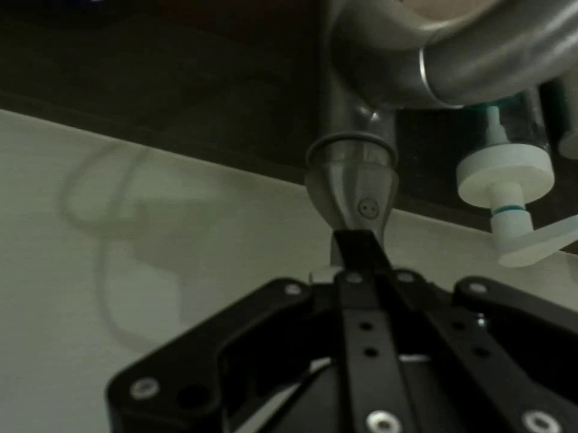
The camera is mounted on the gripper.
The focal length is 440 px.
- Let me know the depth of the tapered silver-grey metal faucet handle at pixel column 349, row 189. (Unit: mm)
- The tapered silver-grey metal faucet handle at pixel column 349, row 189 sits about 218 millimetres away.
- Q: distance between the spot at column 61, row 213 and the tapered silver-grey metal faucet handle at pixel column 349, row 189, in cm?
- About 19.0 centimetres apart.
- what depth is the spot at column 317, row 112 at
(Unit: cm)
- Roughly 25.0 centimetres.
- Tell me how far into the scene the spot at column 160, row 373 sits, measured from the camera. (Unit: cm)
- Close to 8.9 centimetres.
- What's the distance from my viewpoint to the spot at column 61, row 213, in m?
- Its depth is about 0.284 metres.
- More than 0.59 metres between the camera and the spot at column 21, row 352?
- Nope
